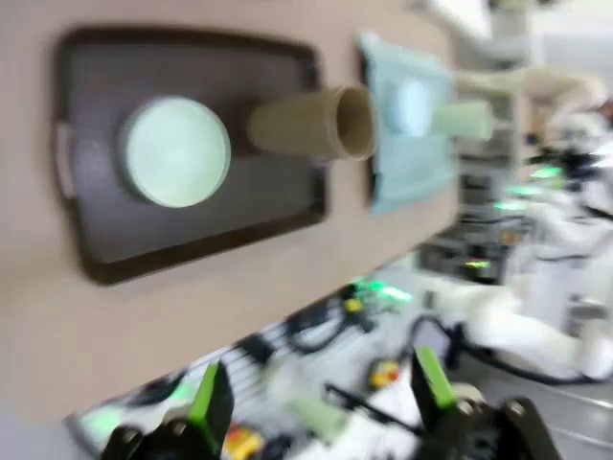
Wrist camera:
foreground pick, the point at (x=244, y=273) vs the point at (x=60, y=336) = point at (x=60, y=336)
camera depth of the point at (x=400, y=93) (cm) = 65.8
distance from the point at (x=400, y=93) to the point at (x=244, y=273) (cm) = 47.5
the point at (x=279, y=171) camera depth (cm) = 56.7
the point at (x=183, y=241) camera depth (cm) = 45.1
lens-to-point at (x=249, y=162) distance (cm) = 51.7
